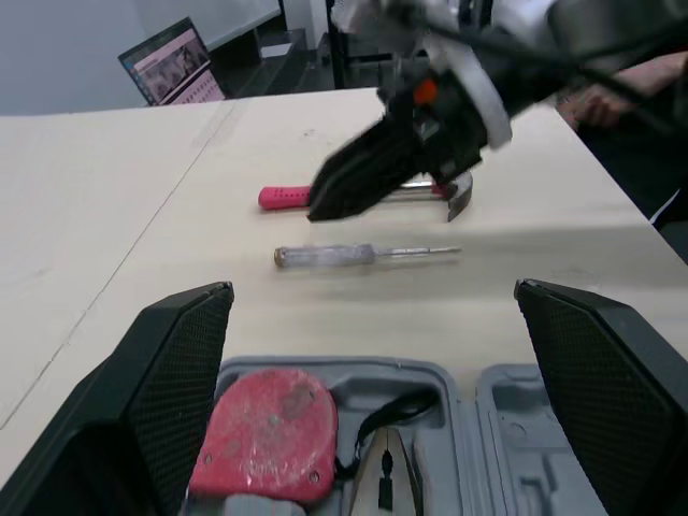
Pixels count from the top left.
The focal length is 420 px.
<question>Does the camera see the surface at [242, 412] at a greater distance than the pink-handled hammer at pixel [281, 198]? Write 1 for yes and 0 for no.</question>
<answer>0</answer>
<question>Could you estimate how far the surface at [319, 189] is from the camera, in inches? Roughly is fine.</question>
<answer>~10 in</answer>
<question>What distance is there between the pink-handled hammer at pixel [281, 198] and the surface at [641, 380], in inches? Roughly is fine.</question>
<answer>~13 in</answer>
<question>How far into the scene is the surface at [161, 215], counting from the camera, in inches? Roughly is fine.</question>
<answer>~15 in</answer>
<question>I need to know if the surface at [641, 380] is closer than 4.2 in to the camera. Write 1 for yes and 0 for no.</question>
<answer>1</answer>
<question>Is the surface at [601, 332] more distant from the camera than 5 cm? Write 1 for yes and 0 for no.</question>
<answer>1</answer>
